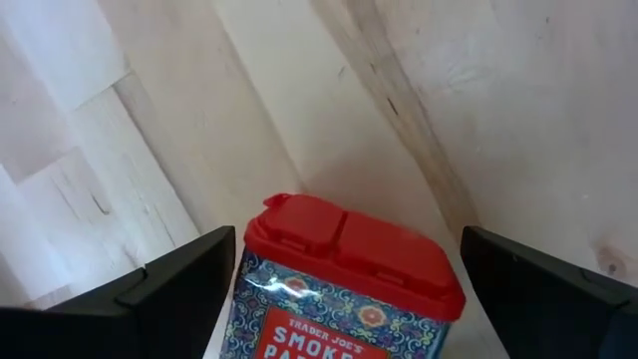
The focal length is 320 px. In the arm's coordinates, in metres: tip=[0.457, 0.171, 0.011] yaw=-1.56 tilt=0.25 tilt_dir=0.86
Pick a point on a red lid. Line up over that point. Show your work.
Red lid: at (349, 239)
Going straight down, the gripper lands at: (351, 238)
Error right in the picture ~ 0.001 m
Error up in the picture ~ 0.005 m
Picture right, in the arm's axes = (cos(yaw), sin(yaw)) = (cos(-1.56), sin(-1.56)) = (0.011, -1.000)
Picture up, in the arm's axes = (-sin(yaw), cos(yaw)) = (1.000, 0.011)
Move = error right * picture right + error up * picture up = 0.001 * (0.011, -1.000) + 0.005 * (1.000, 0.011) = (0.005, -0.001) m
Goal = tip + move = (0.457, 0.171) + (0.005, -0.001) = (0.462, 0.170) m
Distance to move = sqrt(0.005**2 + (-0.001)**2) = 0.005 m
Lined up before the move (within 0.02 m)? 0.005 < 0.02, so yes
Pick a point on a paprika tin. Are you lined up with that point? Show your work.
Paprika tin: at (339, 269)
Going straight down, the gripper lands at: (351, 238)
Error right in the picture ~ 0.000 m
Error up in the picture ~ 0.001 m
Picture right, in the arm's axes = (cos(yaw), sin(yaw)) = (cos(-1.56), sin(-1.56)) = (0.011, -1.000)
Picture up, in the arm's axes = (-sin(yaw), cos(yaw)) = (1.000, 0.011)
Move = error right * picture right + error up * picture up = 0.000 * (0.011, -1.000) + 0.001 * (1.000, 0.011) = (0.001, 0.000) m
Goal = tip + move = (0.457, 0.171) + (0.001, 0.000) = (0.458, 0.171) m
Distance to move = sqrt(0.001**2 + 0.000**2) = 0.001 m
Lined up (within 0.02 m)? 0.001 < 0.02, so yes
